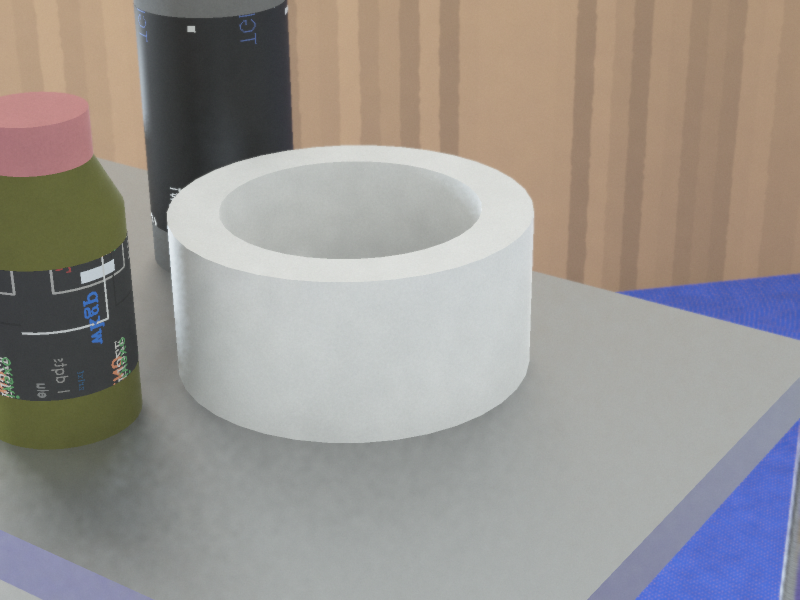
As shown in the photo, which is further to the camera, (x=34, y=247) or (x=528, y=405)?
(x=528, y=405)

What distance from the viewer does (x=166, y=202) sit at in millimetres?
508

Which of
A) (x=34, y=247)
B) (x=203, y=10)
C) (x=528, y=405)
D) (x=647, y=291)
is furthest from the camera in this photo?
(x=647, y=291)

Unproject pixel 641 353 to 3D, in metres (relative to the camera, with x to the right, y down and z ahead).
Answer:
(0.073, 0.016, 0.464)

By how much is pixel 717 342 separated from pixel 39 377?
20.3 cm

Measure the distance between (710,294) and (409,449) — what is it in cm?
378.6

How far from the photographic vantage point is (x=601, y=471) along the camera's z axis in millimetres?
403

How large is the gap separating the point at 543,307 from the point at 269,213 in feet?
0.305

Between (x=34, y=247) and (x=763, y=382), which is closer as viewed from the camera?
(x=34, y=247)

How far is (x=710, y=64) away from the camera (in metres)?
3.905

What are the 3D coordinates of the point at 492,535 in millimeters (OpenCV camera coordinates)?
(23, 58, 376)

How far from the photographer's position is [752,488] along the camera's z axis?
3.234 meters

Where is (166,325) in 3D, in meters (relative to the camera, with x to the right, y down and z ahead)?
(-0.074, 0.008, 0.484)

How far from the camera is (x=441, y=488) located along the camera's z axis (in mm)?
396

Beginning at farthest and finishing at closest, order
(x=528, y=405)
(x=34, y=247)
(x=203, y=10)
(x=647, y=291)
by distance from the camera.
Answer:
1. (x=647, y=291)
2. (x=203, y=10)
3. (x=528, y=405)
4. (x=34, y=247)

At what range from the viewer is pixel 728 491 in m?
0.420

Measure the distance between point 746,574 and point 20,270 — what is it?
2728 millimetres

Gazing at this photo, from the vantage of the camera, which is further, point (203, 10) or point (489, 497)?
point (203, 10)

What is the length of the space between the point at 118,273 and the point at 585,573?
0.146m

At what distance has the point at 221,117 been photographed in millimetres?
490

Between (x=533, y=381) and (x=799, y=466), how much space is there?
0.317ft

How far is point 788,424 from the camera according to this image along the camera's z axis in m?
0.451

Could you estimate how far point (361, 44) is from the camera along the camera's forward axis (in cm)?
368.8
